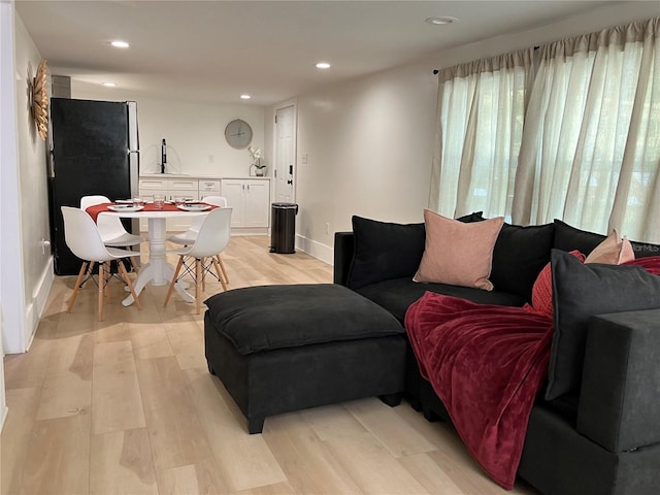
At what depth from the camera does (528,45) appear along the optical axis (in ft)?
11.6

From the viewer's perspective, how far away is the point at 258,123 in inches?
348

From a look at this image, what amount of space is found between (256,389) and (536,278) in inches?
61.7

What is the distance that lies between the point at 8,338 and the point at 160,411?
4.21 ft

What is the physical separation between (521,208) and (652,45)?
3.96 feet

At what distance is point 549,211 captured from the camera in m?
3.36

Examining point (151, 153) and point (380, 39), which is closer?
point (380, 39)

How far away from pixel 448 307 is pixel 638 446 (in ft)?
3.29

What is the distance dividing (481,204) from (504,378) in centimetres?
222

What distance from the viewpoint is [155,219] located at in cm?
432

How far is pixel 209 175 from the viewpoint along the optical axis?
8508 millimetres

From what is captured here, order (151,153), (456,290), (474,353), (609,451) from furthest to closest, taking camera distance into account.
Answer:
(151,153) → (456,290) → (474,353) → (609,451)

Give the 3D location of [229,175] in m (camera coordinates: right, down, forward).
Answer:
(-1.70, -1.21, 8.78)

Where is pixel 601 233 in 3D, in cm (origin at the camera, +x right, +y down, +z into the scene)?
(160, -8, 306)

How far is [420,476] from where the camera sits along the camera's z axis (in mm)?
1967

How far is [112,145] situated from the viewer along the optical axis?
5.19m

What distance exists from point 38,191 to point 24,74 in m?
1.16

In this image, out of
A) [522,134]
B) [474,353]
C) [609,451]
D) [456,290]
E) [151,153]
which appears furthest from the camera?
[151,153]

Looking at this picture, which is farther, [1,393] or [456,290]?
[456,290]

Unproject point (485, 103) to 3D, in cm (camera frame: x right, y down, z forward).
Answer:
(115, -106, 384)

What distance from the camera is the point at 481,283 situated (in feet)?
9.93

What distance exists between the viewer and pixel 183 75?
577cm
